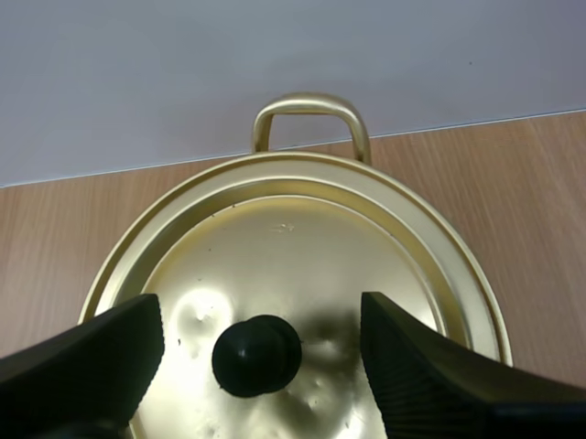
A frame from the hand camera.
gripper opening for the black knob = 3 cm
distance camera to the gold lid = 15 cm
